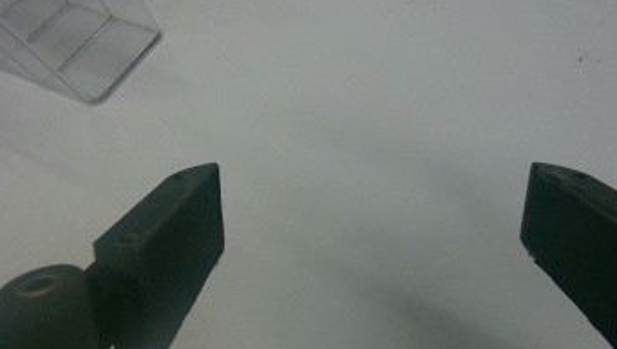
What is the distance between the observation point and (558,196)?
7.9cm

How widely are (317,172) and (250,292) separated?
0.055 m

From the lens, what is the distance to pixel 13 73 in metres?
0.233

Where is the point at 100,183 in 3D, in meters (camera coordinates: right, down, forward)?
(-0.097, 0.004, 0.190)

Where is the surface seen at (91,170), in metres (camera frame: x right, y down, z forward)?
(-0.103, -0.002, 0.195)

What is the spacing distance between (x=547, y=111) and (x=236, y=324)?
0.504 feet

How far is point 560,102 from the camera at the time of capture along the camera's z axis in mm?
162

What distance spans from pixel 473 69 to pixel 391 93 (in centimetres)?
4.0

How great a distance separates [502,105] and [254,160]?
113mm

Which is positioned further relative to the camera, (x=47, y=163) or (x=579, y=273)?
(x=47, y=163)

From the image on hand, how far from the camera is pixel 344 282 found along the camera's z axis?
14.6cm

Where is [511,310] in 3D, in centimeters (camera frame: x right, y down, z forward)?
(6.9, 4.6, 13.0)

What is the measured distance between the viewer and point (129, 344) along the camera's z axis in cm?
7.0

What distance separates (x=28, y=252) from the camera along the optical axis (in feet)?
0.588

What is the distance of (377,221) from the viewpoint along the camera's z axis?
0.154m

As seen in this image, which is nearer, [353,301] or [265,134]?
[353,301]

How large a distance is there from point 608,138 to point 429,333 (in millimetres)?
108

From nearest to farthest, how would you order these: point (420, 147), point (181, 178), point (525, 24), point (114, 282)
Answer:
point (114, 282) → point (181, 178) → point (420, 147) → point (525, 24)

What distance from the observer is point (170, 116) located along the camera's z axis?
7.94 inches

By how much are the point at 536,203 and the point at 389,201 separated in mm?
74

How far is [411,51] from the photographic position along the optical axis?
19.2cm

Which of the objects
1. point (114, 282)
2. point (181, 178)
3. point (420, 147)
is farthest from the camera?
point (420, 147)

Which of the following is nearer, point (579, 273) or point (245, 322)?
point (579, 273)
